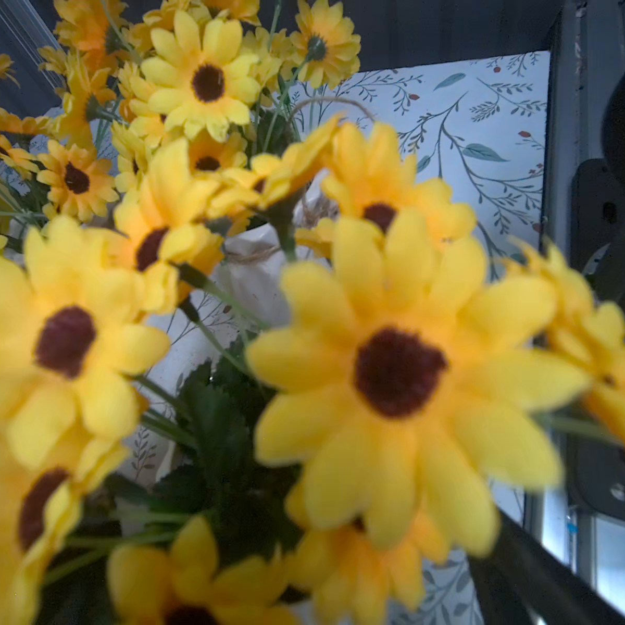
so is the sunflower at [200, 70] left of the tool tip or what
Yes.
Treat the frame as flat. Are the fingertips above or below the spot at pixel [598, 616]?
Above.
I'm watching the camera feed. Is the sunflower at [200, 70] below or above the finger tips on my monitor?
Above.
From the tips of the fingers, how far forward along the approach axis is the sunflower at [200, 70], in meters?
~0.092 meters.
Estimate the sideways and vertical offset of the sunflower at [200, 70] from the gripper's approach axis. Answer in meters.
Left 0.033 meters; up 0.104 meters.
